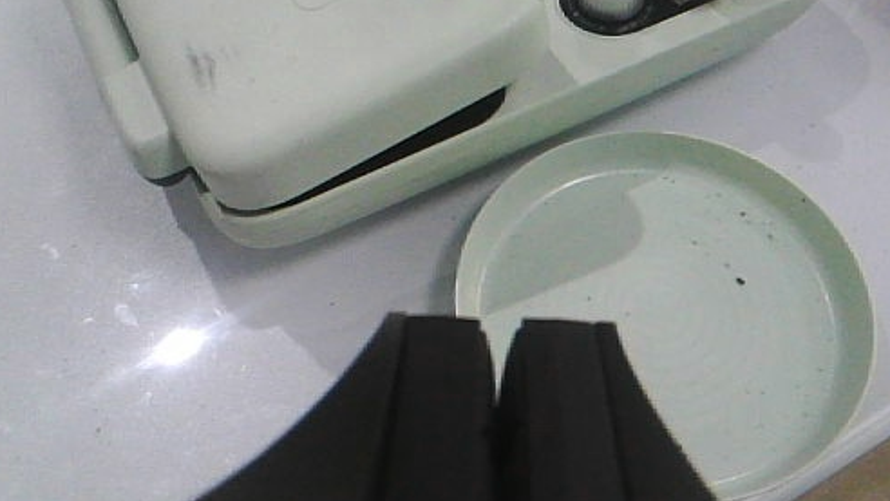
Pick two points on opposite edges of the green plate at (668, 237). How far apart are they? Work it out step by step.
Real size: about 18.4 cm
Edges: (503, 184), (858, 404)
Size in pixels = sqrt((858 - 503)^2 + (404 - 184)^2) = 418 px
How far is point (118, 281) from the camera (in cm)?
42.2
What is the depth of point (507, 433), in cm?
9.7
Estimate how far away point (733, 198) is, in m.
0.446
